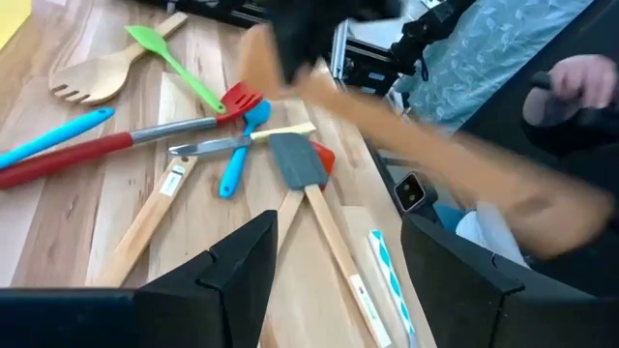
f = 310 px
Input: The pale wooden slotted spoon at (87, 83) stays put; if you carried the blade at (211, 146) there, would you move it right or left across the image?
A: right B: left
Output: B
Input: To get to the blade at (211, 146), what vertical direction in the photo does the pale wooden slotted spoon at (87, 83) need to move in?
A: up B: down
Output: B
